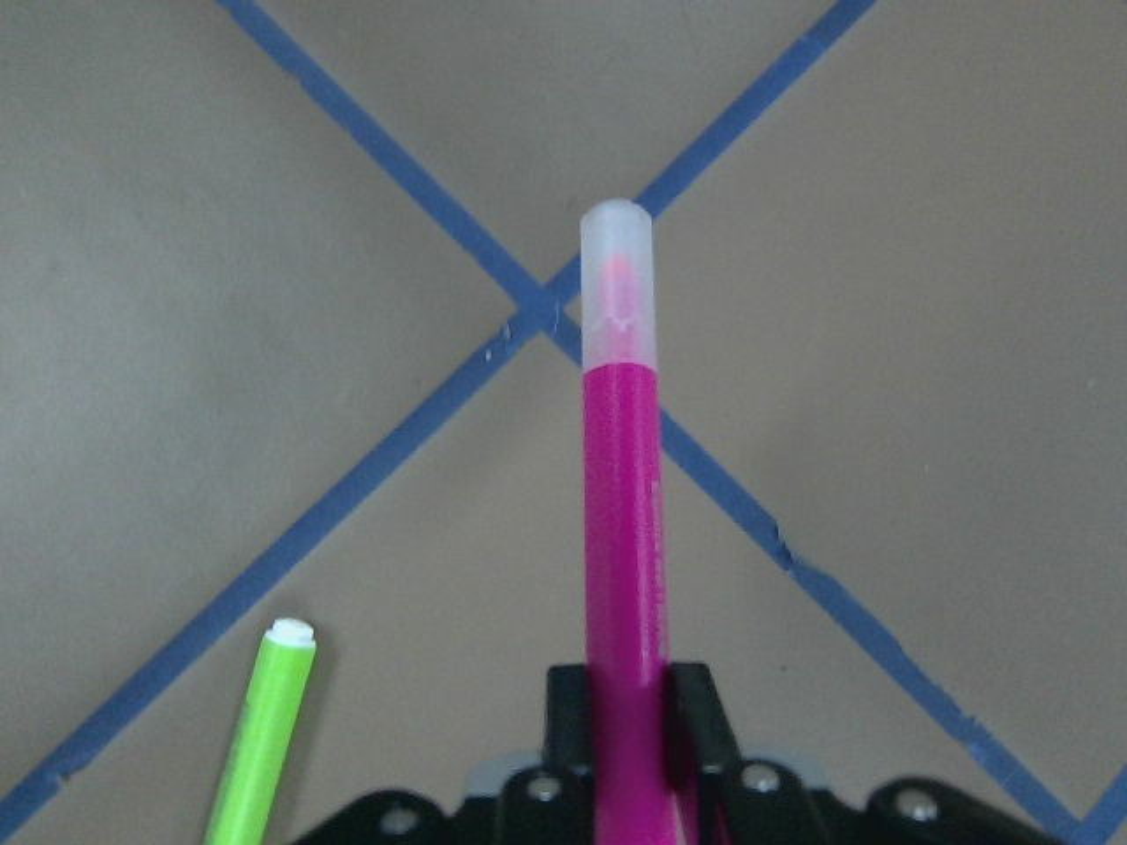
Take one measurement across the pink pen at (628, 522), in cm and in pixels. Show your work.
Real size ≈ 1.4 cm
Endpoints: (587, 524), (661, 522)
Size in the image = √((661 − 587)² + (524 − 522)²) = 74 px
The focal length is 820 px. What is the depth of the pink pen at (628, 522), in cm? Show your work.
Depth = focal length × real size ÷ size in the image = 820 × 1.4 ÷ 74 = 15.5 cm
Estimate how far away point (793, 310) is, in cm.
27.2
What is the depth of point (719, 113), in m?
0.282
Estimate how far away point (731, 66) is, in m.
0.285
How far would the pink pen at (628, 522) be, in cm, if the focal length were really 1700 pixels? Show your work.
Depth = focal length × real size ÷ size in the image = 1700 × 1.4 ÷ 74 = 32.2 cm
